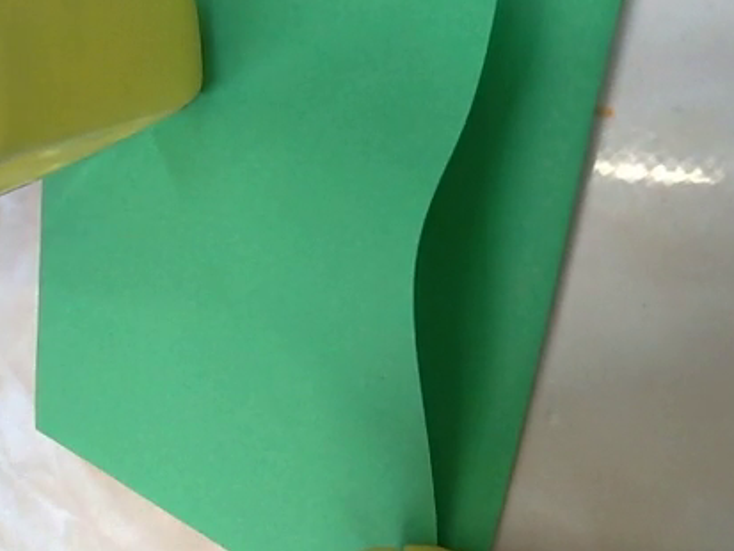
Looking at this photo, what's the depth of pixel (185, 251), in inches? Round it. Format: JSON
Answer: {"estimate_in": 4}
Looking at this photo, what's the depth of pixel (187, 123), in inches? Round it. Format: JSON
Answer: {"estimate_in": 4}
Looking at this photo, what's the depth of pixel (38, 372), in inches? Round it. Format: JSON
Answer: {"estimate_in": 5}
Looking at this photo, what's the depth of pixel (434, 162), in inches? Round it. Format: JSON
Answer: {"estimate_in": 3}
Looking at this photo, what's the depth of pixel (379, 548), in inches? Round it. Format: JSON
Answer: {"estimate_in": 3}
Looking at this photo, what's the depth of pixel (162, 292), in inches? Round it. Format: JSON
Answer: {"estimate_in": 4}
